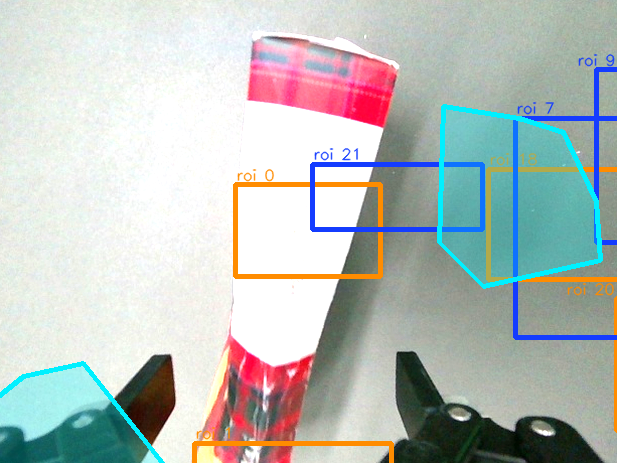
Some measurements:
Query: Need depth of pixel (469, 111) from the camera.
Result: ~20.8 cm
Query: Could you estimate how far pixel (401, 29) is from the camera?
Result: ~19.8 cm
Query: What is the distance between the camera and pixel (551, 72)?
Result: ~20.4 cm
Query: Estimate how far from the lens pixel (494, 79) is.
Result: ~20.4 cm
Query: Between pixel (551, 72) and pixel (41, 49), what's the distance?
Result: ~26.4 cm
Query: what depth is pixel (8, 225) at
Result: ~22.0 cm
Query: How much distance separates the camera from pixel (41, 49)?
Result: ~19.9 cm
